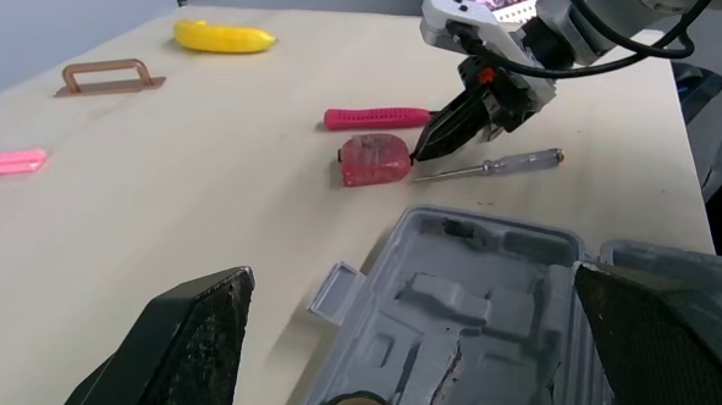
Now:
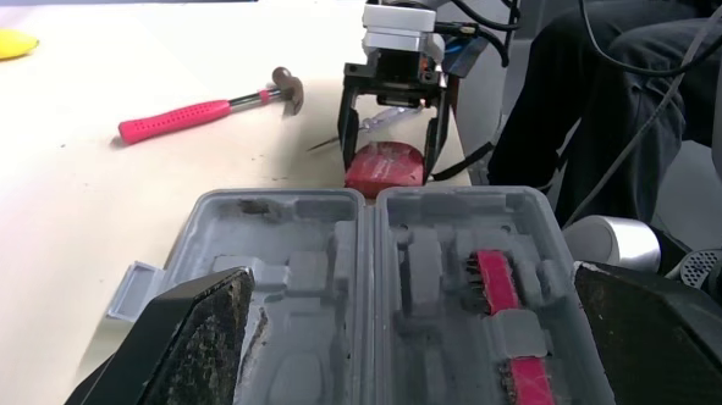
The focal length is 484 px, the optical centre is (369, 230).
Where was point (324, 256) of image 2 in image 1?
[531, 300]
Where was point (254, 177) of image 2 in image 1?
[465, 198]
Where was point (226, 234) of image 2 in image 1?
[425, 251]
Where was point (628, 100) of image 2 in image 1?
out of view
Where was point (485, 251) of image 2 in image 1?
out of view
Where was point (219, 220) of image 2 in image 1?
[419, 234]
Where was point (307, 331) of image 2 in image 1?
[504, 380]
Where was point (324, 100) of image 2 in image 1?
[540, 128]
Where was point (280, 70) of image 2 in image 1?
hidden
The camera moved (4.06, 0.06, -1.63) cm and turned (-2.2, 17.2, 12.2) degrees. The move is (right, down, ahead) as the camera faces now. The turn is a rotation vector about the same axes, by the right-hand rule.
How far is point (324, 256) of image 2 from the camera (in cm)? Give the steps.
Same point in image 1: (531, 300)
Lens distortion: small
With the camera's turn undone = (531, 300) rotated by (2.2, -17.2, -12.2) degrees = (389, 259)
Shift in x = 389 − 324 = 65 px
Pixels from centre = 389 − 369 = 20 px
Depth = (focal length × move right − pixels from centre × move ahead) ÷ shift = (484 × 4.06 − 20 × (-1.63)) ÷ 65 = (1965.04 − (-32.6)) ÷ 65 = 1997.64 ÷ 65 = 30.7 cm
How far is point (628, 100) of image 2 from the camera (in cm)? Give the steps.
Same point in image 1: out of view, so can't triangulate
Depth ≈ 82.2 cm
